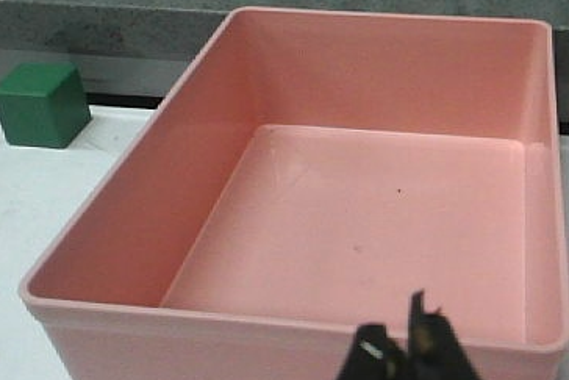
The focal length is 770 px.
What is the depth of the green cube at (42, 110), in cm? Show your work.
Real size ≈ 7.2 cm
Edges: (27, 62), (53, 146)
Size in the image = √((53 − 27)² + (146 − 62)²) = 88 px
Distance from the camera = focal length × real size ÷ size in the image = 770 × 7.2 ÷ 88 = 63.0 cm
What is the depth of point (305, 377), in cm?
33.6
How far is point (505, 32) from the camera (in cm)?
55.4
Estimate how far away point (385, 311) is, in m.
0.456
